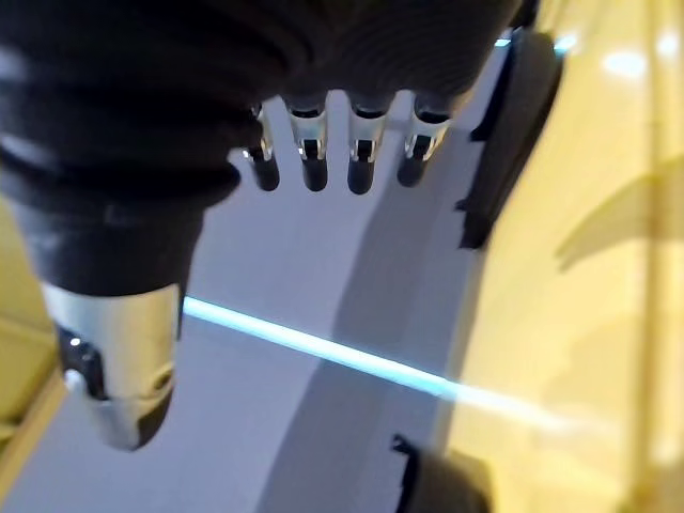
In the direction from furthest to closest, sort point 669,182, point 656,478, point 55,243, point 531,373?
point 531,373, point 669,182, point 656,478, point 55,243

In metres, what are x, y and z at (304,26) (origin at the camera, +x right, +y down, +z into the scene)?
(-0.004, -0.043, 0.059)

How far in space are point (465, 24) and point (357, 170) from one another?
108mm

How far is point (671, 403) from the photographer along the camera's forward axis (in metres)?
0.118

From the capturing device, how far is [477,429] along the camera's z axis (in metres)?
0.284

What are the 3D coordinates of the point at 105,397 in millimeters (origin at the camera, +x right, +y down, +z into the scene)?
(-52, 29, 80)

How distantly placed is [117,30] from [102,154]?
1.9 centimetres

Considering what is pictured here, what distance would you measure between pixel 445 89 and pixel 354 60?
0.027 m

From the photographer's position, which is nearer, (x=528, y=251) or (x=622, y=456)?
(x=622, y=456)

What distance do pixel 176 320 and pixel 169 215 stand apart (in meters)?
0.034

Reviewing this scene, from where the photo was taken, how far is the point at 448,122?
127mm

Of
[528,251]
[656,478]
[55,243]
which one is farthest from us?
[528,251]

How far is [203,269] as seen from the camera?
1078mm

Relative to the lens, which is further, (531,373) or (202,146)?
(531,373)

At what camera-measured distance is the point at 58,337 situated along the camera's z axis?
7.6cm

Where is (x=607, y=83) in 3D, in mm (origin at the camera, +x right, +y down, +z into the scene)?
(209, -140, 246)

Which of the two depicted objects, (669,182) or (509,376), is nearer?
(669,182)

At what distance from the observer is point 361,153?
15.9cm

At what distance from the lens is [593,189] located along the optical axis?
0.216 metres

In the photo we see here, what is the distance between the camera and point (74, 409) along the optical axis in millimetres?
909

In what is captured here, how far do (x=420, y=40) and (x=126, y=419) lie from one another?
0.115m

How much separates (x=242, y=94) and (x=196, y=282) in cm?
106.9

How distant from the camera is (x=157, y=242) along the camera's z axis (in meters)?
0.066
